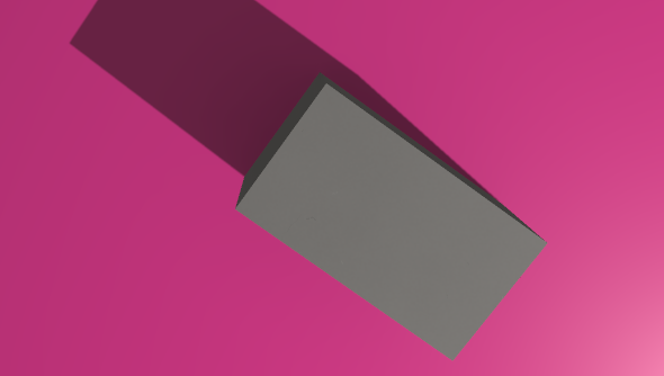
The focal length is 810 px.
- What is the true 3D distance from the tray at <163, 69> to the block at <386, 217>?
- Between the tray at <163, 69> and the block at <386, 217>, the distance is 0.080 m.
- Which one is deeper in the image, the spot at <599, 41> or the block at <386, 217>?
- Between the block at <386, 217> and the spot at <599, 41>, the more distant from the lens is the spot at <599, 41>.
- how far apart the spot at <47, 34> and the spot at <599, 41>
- The 3D distance between the spot at <47, 34> and the spot at <599, 41> comes to 0.157 m.
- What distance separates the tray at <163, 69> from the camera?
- From the viewpoint of this photo, the tray at <163, 69> is 0.229 m away.
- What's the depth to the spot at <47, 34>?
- The spot at <47, 34> sits 0.226 m from the camera.
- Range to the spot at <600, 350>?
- In camera coordinates, the spot at <600, 350> has a depth of 0.254 m.
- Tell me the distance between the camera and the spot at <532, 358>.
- The depth at the spot at <532, 358> is 0.253 m.
